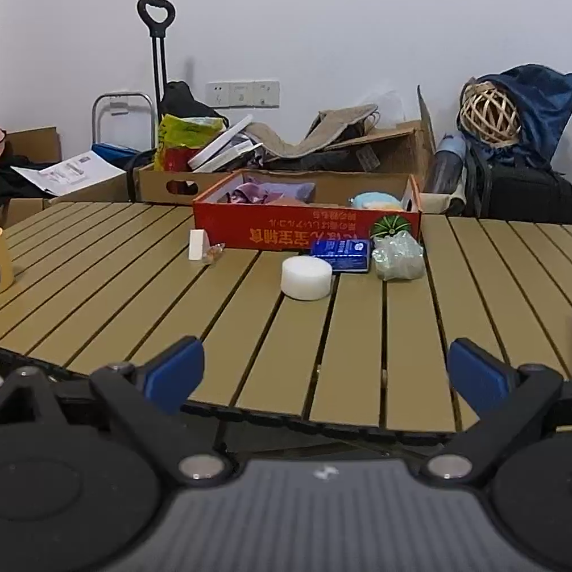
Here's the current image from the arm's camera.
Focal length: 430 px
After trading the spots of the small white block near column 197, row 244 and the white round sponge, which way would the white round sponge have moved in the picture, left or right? Left
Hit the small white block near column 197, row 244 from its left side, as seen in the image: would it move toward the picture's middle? Yes
